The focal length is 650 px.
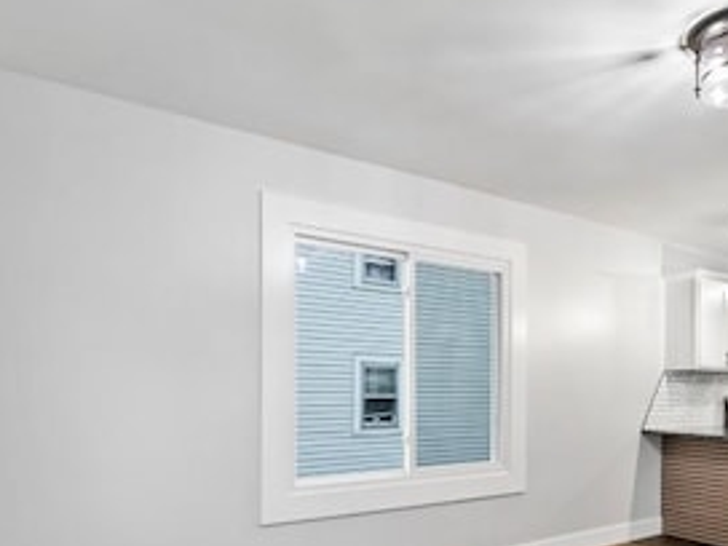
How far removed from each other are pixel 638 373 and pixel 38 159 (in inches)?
162

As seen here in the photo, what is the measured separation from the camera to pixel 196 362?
10.6ft

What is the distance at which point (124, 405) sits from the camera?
10.0ft

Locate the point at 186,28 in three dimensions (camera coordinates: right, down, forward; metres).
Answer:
(-0.59, -0.84, 2.67)

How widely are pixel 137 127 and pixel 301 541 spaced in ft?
7.05

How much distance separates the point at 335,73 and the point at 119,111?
1.05m

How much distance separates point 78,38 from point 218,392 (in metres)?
1.53

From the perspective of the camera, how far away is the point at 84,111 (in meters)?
3.22

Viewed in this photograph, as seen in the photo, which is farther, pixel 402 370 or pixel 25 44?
pixel 402 370

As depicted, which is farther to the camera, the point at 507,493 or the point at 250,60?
the point at 507,493

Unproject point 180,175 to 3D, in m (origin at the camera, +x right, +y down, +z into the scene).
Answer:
(-0.81, -0.41, 3.37)

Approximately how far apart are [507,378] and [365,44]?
2.36 metres

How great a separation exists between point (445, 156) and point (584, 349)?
1.86 meters

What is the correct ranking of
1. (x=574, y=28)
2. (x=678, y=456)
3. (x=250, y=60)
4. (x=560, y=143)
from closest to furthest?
1. (x=574, y=28)
2. (x=250, y=60)
3. (x=560, y=143)
4. (x=678, y=456)

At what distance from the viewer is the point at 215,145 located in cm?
347

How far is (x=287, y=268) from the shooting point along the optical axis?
351 cm

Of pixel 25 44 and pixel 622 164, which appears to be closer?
pixel 25 44

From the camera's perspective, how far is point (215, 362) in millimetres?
3273

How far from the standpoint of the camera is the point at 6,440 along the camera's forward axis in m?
2.83

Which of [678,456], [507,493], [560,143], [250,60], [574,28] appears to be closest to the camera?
[574,28]

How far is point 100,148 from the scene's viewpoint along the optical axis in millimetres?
3222

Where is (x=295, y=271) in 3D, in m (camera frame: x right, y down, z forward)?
(-0.31, 0.03, 3.54)

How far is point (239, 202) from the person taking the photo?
3.49 metres
